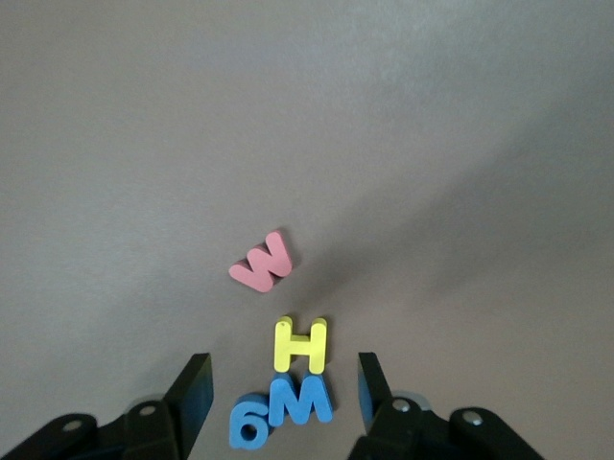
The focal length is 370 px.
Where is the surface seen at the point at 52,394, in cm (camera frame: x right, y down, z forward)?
(-16.2, 10.3, 23.2)

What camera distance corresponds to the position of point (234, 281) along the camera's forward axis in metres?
0.217

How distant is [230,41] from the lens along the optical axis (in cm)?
19.6

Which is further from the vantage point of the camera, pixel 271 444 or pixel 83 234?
pixel 271 444

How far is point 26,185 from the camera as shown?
210mm

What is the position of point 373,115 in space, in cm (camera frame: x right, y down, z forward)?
(3.5, -6.3, 20.0)

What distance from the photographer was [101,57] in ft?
0.650

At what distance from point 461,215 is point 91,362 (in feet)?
0.785

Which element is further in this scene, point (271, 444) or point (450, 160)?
point (271, 444)

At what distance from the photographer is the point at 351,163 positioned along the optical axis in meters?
0.205

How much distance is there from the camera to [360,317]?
0.220 metres

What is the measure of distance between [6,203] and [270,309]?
0.164m

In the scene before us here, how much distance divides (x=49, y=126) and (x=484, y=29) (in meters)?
0.241

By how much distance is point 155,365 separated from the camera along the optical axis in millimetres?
227

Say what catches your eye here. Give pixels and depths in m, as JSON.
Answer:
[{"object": "blue g-shaped letter", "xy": [249, 422], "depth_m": 0.224}]

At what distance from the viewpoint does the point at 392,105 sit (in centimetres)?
19.9

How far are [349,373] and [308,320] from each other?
0.139 ft
